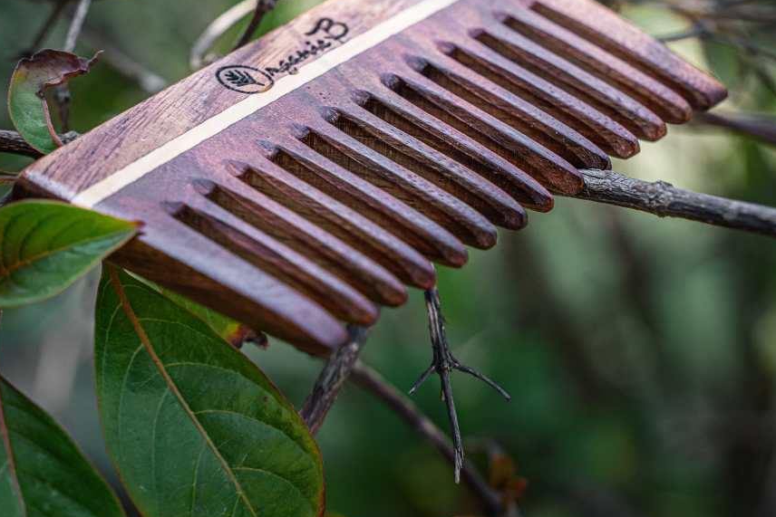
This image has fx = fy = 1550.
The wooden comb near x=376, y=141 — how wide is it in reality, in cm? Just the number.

5.8

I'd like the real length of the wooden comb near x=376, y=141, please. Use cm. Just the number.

12.7

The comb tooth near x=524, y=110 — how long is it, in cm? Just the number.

4.9

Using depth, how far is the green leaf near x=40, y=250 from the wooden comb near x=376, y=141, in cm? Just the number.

6.8

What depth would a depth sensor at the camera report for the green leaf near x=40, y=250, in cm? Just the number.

26.8

